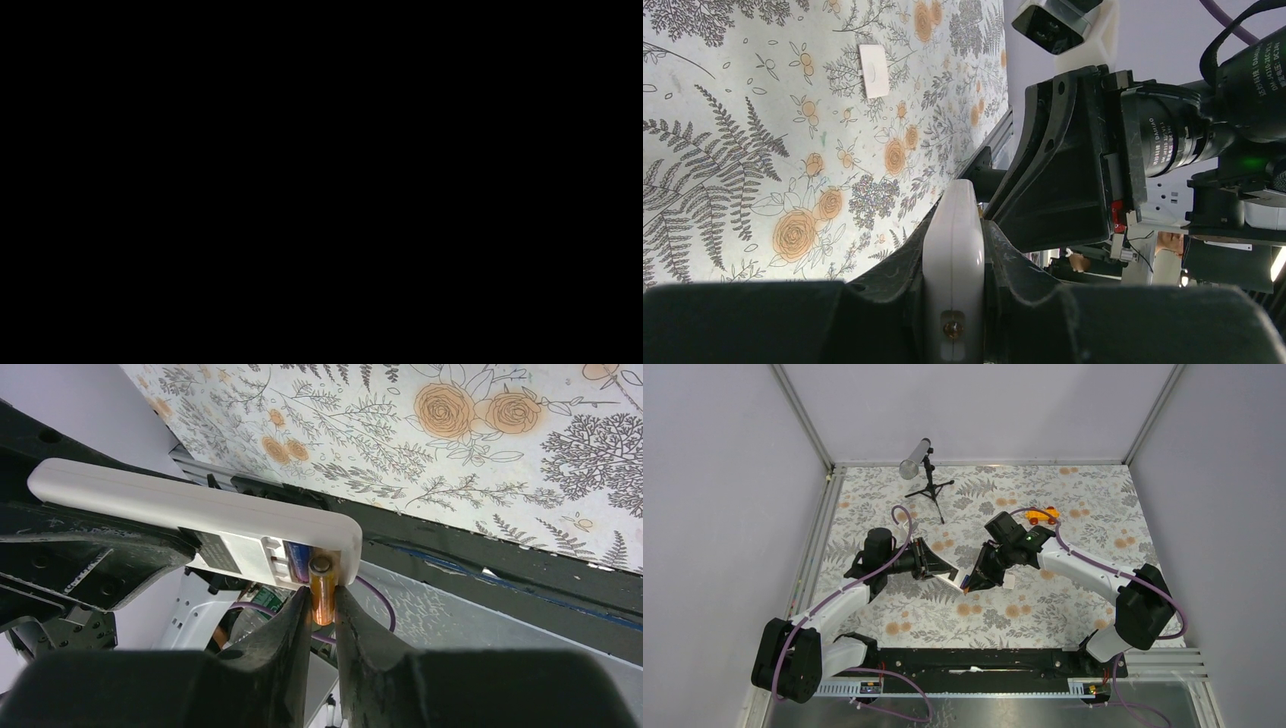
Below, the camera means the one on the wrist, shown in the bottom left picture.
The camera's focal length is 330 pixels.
Tell me the distance from the camera to the orange battery at x=322, y=585. A rough figure will do.
~13 centimeters

In this image, how far are the gripper's fingertips from the blue-purple battery at x=299, y=555? A rough figure will do.
~3 centimeters

